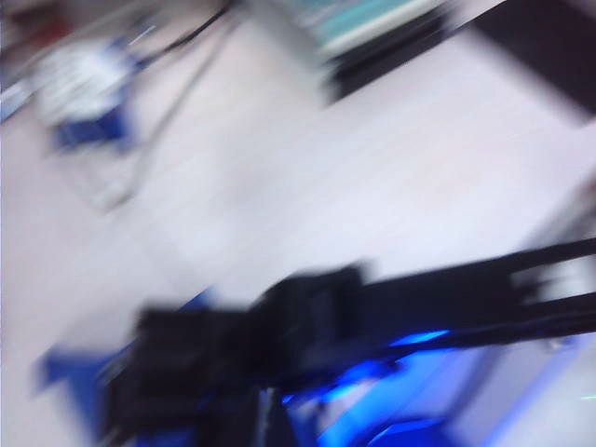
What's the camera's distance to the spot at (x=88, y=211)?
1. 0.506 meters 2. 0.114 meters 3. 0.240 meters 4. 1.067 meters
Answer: 1. 0.506 meters
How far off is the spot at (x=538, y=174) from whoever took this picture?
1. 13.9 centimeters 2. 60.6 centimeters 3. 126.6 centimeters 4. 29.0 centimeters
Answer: 2. 60.6 centimeters
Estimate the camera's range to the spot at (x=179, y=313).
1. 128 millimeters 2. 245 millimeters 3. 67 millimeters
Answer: 2. 245 millimeters
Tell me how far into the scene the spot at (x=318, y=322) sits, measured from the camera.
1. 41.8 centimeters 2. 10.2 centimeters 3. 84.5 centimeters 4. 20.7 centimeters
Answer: 4. 20.7 centimeters
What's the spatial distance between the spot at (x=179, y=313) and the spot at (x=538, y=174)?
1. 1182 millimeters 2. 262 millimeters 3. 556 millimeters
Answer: 3. 556 millimeters
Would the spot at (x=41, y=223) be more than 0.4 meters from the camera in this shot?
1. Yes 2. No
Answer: 1. Yes
